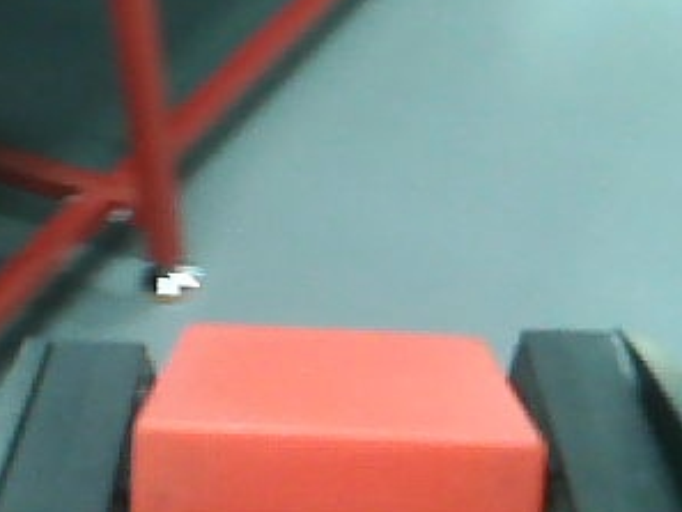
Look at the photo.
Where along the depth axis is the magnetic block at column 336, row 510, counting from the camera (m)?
about 0.103 m
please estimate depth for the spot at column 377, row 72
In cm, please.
about 209.6 cm
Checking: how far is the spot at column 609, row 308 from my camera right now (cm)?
about 161.8 cm
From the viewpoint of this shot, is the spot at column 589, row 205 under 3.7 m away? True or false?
true
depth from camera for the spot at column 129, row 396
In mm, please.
about 109 mm
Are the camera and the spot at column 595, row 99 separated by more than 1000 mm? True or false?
true
